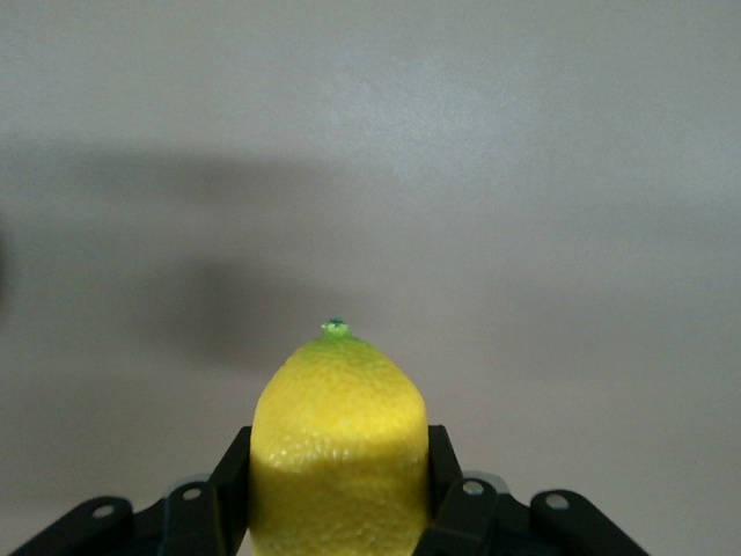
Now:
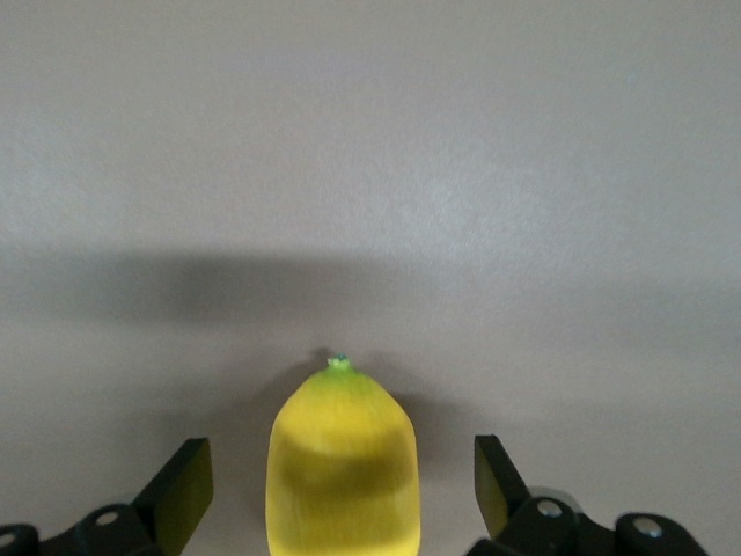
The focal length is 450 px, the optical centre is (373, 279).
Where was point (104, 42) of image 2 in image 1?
[189, 63]
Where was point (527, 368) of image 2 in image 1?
[450, 275]
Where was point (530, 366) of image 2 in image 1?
[452, 274]
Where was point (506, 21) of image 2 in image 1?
[449, 57]
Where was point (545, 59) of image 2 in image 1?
[472, 83]
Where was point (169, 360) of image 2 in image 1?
[236, 268]
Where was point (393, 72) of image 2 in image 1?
[375, 89]
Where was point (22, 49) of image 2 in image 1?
[136, 67]
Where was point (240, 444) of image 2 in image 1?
[279, 317]
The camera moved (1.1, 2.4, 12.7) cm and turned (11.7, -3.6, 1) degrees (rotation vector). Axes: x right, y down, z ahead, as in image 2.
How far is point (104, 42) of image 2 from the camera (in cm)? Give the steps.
In image 1: (189, 63)
Lens distortion: small
Corrected for the turn = (189, 63) rotated by (-11.7, 3.6, -1) degrees = (230, 173)
Disparity in y = 173 − 42 = 131 px
Pixels from centre = 173 − 279 = -106 px
Depth = (focal length × move down − pixels from centre × move ahead) / disparity = (450 × 2.4 − (-106) × 12.7) / 131 = (1080 − (-1346.2)) / 131 = 2426.2 / 131 = 18.5 cm
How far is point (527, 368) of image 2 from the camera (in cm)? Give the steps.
In image 1: (450, 275)
Lens distortion: small
Corrected for the turn = (450, 275) rotated by (-11.7, 3.6, -1) degrees = (482, 367)
Disparity in x = 482 − 527 = -45 px
Pixels from centre = 482 − 373 = 109 px
Depth = (focal length × move right − pixels from centre × move ahead) / disparity = (450 × 1.1 − 109 × 12.7) / (-45) = (495 − 1384.3) / (-45) = -889.3 / (-45) = 19.8 cm
